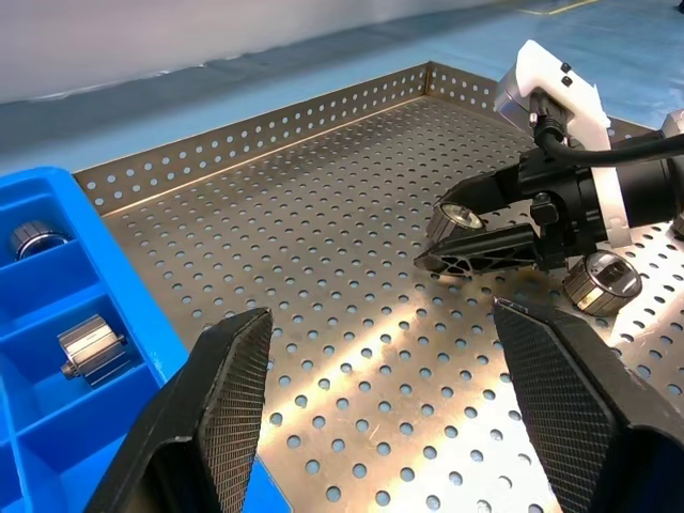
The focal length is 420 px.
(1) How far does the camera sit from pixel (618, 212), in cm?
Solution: Looks like 21.6cm.
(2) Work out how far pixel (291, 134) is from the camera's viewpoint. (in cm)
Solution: Roughly 40.8cm.
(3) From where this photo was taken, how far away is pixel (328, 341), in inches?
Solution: Maybe 9.6in.
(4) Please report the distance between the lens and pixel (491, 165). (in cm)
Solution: Its depth is about 39.6cm.
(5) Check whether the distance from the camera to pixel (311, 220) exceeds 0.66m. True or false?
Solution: false
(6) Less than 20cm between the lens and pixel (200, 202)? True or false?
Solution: false
